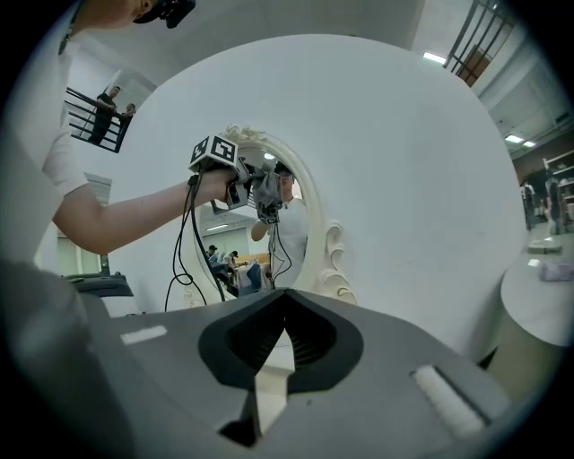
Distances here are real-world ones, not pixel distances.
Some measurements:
Measured point to point, the spot at pixel (348, 267) and the spot at pixel (411, 261) are 7.9 inches apart.
Between the spot at pixel (186, 298) and the spot at pixel (164, 196), the lens is nearest to the spot at pixel (164, 196).
Seen from the camera, the spot at pixel (193, 120) lies at a depth of 20.9 inches.
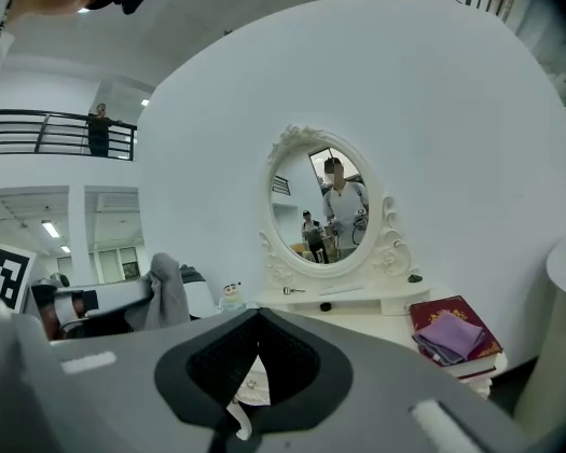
Measured point to point, the spot at pixel (148, 314) and the spot at pixel (295, 120) are 34.7 inches apart.
Seen from the camera, the spot at pixel (318, 205) lies at a depth of 30.3 inches.
